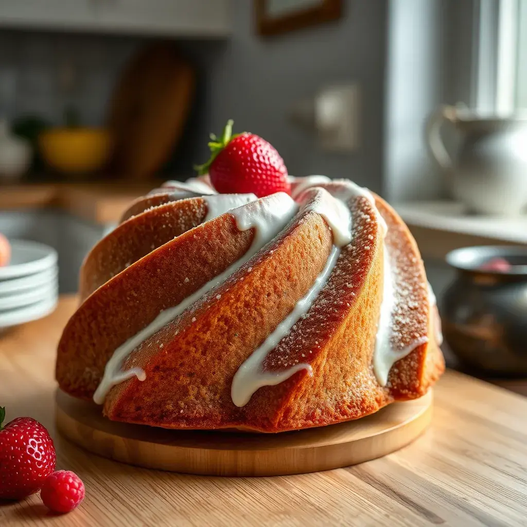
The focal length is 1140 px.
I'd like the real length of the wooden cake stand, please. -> 206 millimetres
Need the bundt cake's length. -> 210 millimetres
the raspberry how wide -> 21 millimetres
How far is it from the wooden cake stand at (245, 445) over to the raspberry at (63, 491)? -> 108 millimetres
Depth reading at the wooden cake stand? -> 637 millimetres
